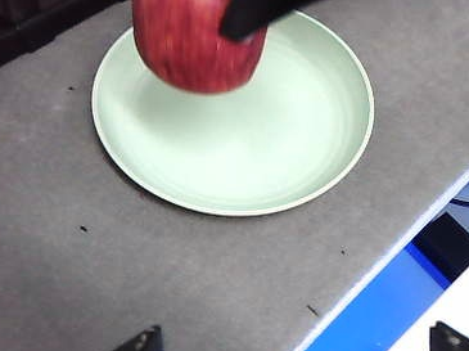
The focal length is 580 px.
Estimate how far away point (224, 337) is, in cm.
35.8
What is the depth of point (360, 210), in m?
0.41
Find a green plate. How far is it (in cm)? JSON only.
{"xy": [260, 148], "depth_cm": 42.1}
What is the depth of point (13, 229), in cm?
38.0
